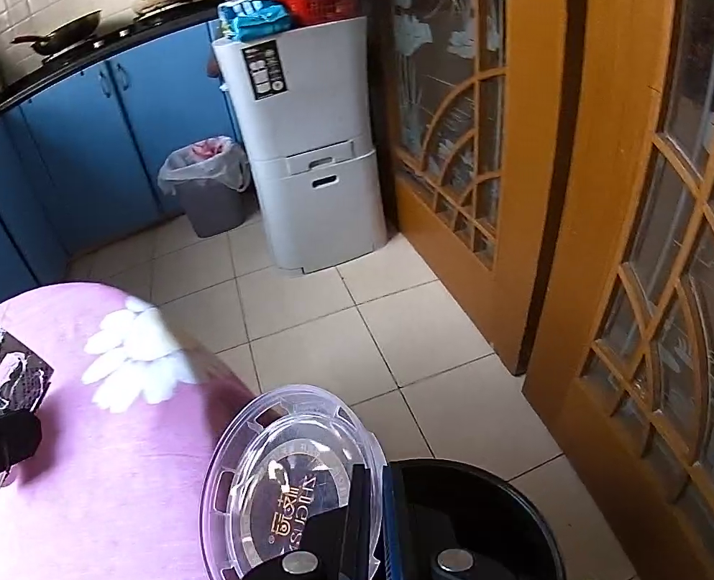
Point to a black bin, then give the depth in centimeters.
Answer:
(519,523), 29.7 centimeters

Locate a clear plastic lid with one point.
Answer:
(282, 494)

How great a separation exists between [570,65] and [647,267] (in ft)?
0.940

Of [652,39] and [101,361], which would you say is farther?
[652,39]

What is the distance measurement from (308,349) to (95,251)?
46.59 inches

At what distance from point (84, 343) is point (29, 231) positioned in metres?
1.372

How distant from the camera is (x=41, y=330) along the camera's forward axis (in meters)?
0.319

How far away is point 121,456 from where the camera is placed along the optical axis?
0.215 meters

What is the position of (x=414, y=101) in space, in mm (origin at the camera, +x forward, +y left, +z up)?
(1002, -133, 463)

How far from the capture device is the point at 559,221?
2.158ft

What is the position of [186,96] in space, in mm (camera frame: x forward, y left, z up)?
(1408, 609, 718)

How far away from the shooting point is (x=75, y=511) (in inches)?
7.49

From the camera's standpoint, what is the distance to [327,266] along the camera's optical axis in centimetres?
130.5

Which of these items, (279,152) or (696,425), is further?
(279,152)

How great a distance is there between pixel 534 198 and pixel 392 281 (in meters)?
0.599

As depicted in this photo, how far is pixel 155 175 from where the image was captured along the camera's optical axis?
1.541 meters

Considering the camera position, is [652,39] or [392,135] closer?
[652,39]

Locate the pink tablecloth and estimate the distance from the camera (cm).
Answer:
[88, 487], 20.1 cm

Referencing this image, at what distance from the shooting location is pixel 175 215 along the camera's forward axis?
1665mm

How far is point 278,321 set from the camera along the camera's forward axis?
1160 millimetres
